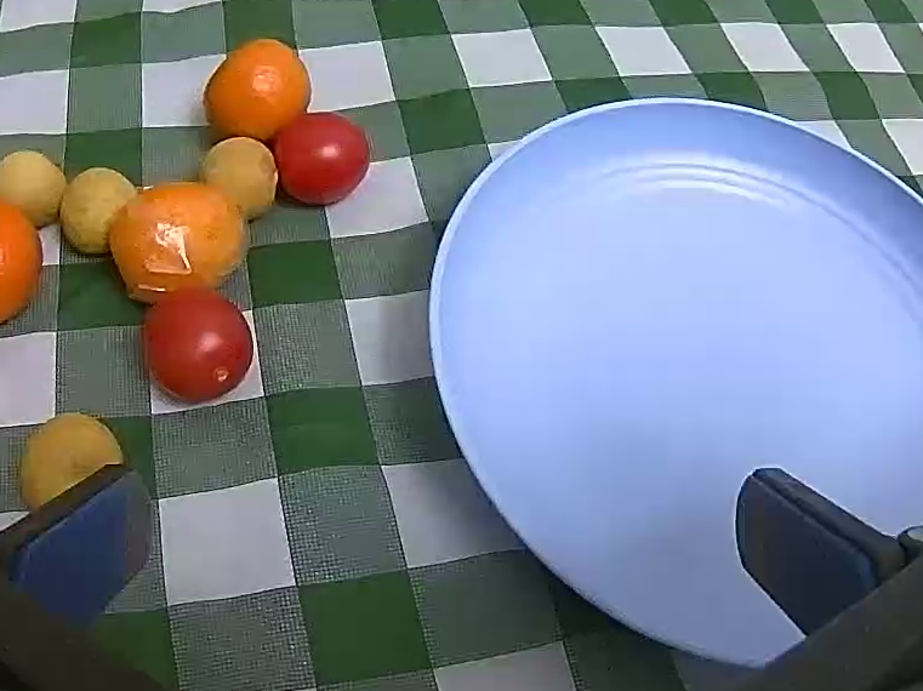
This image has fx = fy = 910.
- Could you check if the blue plate @ (672, 298) is to the left or right of the plastic-wrapped orange @ (181, 233) in this image?
- right
- Is the plastic-wrapped orange @ (181, 233) skinnier than 10 centimetres? Return a boolean.
- true
